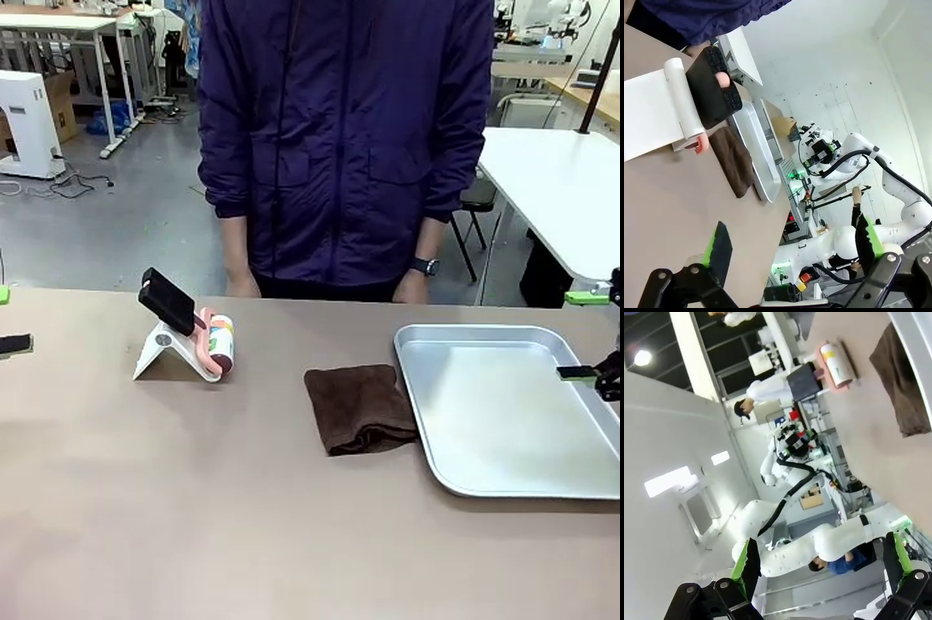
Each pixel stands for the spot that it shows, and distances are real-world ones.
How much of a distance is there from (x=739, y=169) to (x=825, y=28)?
3723mm

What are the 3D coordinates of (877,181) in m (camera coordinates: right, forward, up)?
(1.826, 3.983, -0.502)

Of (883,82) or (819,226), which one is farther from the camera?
(883,82)

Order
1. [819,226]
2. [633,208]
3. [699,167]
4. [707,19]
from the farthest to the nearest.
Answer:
[819,226] → [707,19] → [699,167] → [633,208]

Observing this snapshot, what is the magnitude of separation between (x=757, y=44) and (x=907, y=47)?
2.409 metres

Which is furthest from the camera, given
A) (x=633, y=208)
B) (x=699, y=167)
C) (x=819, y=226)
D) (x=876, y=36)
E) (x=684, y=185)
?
(x=876, y=36)

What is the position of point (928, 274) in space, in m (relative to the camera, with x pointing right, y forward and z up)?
(0.061, 0.071, -0.049)

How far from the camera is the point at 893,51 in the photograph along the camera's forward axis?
3.285 m

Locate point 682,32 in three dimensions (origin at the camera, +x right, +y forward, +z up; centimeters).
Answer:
(-25.0, 51.8, 32.1)

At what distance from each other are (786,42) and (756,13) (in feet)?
11.665

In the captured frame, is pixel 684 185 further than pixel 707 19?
No

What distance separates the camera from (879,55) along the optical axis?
12.473 ft

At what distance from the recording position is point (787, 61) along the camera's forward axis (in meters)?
4.115

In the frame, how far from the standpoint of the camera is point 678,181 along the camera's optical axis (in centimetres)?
34.5

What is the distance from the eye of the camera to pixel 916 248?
412.9cm

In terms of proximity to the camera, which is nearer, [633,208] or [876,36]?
[633,208]

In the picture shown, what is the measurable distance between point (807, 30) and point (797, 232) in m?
3.137

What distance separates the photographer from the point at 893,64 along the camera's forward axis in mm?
3484

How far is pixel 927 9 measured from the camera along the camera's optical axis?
1.849 m

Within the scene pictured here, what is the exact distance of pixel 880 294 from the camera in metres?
0.068

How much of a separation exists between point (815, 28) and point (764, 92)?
1496 mm

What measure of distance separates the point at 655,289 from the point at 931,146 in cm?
402.0

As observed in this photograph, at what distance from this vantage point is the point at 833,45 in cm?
392.6
